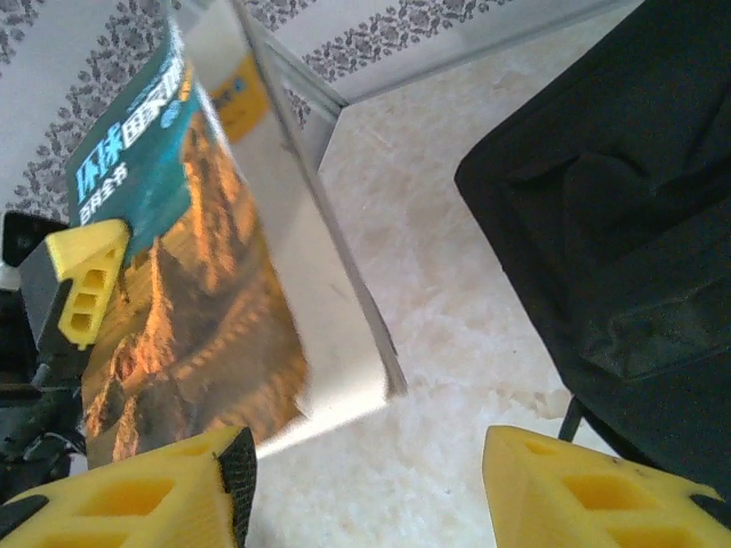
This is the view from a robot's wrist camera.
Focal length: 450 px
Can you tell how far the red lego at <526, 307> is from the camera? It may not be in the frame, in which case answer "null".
null

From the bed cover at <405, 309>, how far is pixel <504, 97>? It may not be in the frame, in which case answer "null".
null

